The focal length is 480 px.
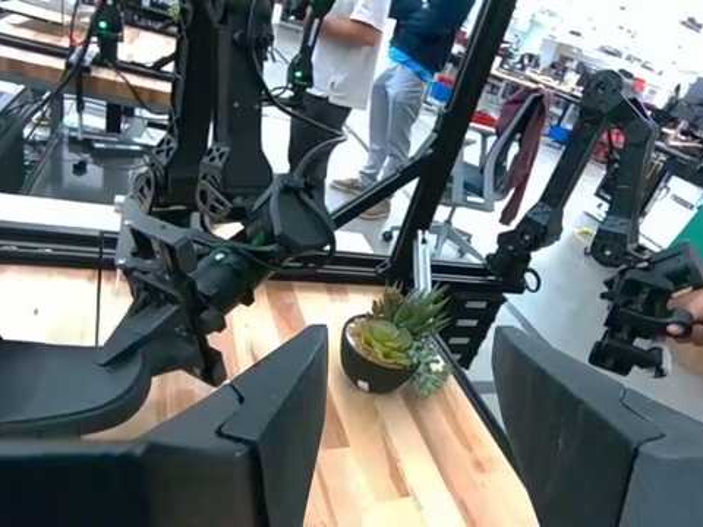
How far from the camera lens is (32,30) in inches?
67.15

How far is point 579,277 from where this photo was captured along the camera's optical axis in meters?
3.526

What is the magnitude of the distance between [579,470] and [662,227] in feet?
14.677

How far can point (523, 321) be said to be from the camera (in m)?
2.697

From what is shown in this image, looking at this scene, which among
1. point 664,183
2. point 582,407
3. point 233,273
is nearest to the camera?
point 582,407

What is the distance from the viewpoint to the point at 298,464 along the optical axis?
77 millimetres

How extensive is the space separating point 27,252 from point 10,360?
28.1 centimetres

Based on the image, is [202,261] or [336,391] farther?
[336,391]

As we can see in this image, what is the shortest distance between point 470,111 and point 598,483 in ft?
2.177

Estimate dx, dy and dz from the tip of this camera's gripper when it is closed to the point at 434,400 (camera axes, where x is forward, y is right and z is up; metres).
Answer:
(0.489, 0.090, -0.154)

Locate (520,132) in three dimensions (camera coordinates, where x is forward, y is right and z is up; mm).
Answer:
(2639, 959, 742)

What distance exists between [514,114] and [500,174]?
0.419 m

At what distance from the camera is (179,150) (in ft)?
1.938

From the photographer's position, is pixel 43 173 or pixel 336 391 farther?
pixel 43 173

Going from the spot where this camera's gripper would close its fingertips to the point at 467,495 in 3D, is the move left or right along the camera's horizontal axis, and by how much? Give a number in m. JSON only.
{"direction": "right", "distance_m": 0.105}

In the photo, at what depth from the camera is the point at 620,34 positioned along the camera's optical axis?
424.2 cm

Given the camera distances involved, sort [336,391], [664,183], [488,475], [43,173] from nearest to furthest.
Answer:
[488,475] → [336,391] → [43,173] → [664,183]

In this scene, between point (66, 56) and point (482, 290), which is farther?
point (66, 56)

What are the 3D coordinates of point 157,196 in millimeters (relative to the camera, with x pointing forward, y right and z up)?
(622, -248, 85)

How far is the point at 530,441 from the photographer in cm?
8.2

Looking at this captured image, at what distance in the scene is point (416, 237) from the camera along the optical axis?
768 mm

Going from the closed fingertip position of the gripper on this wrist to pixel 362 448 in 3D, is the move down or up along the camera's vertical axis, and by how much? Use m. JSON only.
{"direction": "down", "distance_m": 0.177}

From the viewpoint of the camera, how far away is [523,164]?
2.730 m

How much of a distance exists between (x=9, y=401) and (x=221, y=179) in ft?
0.799

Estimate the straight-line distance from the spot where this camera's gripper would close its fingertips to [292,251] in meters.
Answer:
0.322

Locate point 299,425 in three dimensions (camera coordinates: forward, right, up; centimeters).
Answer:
(7.7, -0.8, -2.6)

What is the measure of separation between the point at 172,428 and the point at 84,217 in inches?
30.66
